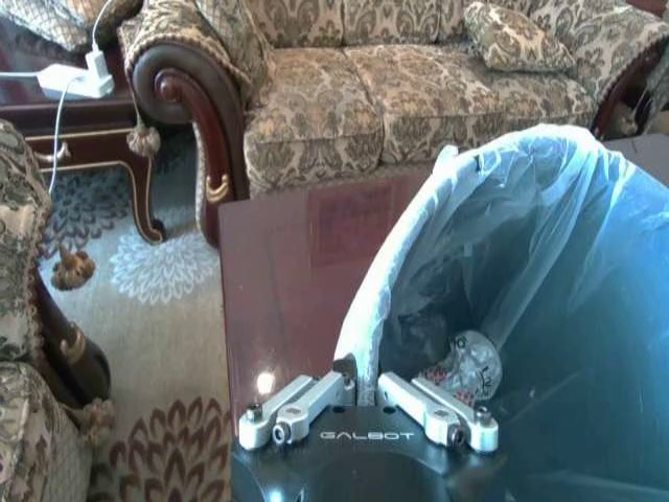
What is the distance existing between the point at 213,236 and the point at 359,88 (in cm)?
73.9

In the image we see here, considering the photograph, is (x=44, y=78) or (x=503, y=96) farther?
(x=503, y=96)

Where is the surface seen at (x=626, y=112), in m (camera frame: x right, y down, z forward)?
(1.444, -0.539, 1.699)

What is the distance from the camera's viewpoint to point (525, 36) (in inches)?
61.08

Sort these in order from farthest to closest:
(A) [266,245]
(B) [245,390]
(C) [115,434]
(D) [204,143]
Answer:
(D) [204,143] → (C) [115,434] → (A) [266,245] → (B) [245,390]

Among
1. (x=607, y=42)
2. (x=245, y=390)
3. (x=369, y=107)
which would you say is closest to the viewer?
(x=245, y=390)

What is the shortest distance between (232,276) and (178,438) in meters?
0.548

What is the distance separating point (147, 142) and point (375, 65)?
960 mm

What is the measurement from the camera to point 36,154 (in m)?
1.105

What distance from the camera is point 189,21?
1.081 m

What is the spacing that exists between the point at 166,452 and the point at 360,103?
1.106 meters

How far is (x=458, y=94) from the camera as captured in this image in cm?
138.3

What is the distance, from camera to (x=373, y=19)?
5.400 feet

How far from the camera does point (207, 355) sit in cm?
116.2

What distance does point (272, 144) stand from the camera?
1192 mm

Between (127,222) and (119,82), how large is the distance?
1.649 ft

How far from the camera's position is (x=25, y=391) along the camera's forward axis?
0.605m

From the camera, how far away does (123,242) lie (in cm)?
140.3

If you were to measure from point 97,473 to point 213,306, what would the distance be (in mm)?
494

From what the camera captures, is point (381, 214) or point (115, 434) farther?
point (115, 434)

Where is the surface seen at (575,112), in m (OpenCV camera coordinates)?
(1.057, -0.480, 1.513)

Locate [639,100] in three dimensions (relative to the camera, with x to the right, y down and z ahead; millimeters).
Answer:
(1490, -576, 1681)

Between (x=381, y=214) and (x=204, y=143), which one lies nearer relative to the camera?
(x=381, y=214)
